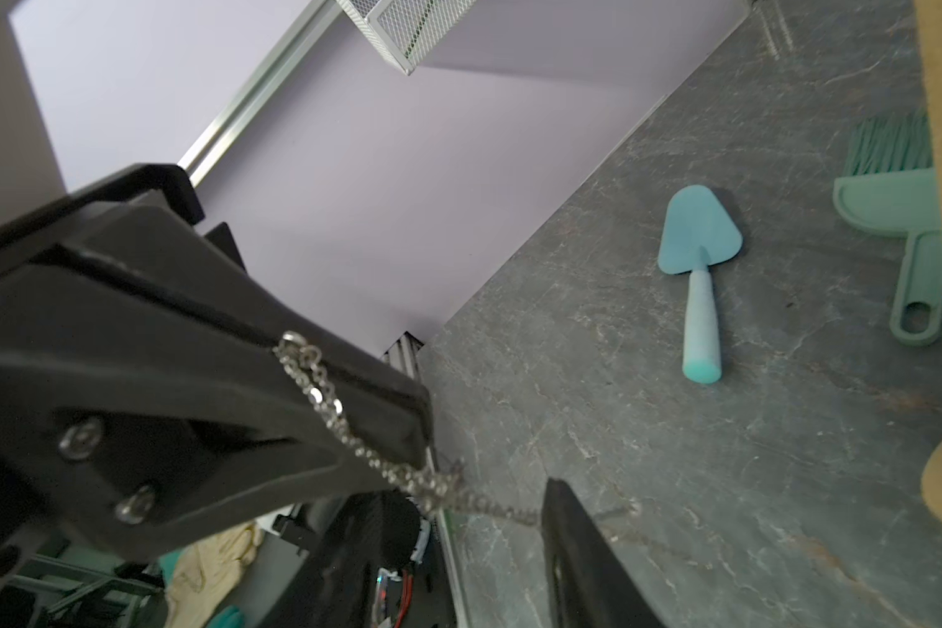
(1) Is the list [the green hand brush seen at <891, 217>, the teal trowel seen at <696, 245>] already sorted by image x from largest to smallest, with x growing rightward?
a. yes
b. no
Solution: a
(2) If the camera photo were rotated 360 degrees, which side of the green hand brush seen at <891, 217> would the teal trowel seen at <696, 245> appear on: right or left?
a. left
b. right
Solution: a
